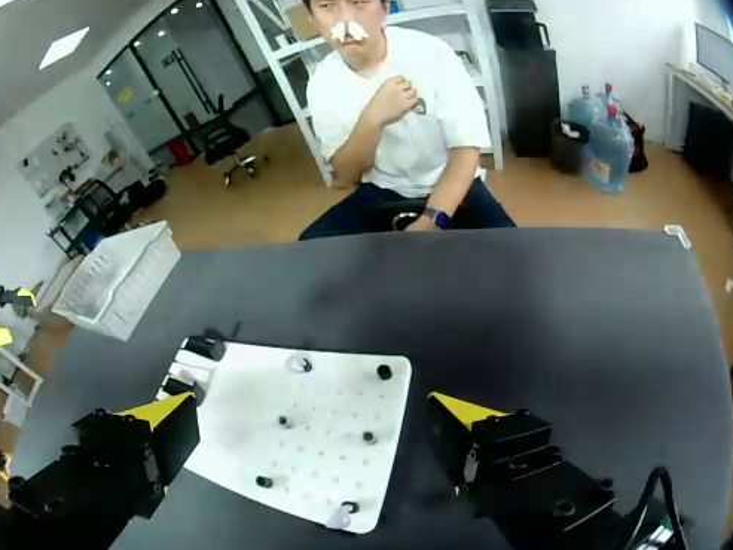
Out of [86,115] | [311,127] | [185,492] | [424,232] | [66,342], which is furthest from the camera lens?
[86,115]

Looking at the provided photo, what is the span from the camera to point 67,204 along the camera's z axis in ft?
7.988

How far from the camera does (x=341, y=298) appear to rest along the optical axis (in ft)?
1.181

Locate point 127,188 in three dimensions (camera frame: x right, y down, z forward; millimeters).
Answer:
(-2885, -1137, 2947)

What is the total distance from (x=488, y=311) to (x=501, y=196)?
153.1 centimetres

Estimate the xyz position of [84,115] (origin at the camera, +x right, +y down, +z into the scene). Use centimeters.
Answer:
(-376.3, -235.1, 258.9)

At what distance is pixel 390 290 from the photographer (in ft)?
1.140

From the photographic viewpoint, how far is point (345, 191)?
2074 millimetres

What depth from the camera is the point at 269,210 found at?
2186 mm

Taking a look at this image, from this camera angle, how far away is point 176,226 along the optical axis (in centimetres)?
259.9

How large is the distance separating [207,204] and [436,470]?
119.70 inches

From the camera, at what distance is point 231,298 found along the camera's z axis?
0.416 metres

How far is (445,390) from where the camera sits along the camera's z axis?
253 millimetres

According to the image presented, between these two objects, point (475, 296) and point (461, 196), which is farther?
point (461, 196)

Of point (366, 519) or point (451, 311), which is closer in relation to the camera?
point (366, 519)

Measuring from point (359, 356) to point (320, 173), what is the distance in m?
2.282

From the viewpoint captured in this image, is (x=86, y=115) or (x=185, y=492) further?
(x=86, y=115)

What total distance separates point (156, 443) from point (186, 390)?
0.276 metres

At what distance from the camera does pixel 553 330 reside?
0.259 m

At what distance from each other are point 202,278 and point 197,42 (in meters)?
4.122

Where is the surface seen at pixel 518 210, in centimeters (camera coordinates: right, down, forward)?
(80.7, -34.3, 150.5)

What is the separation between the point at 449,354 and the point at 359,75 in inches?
28.06

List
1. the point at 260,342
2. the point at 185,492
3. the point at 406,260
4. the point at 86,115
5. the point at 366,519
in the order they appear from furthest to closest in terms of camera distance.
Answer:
the point at 86,115 > the point at 406,260 > the point at 260,342 > the point at 185,492 > the point at 366,519
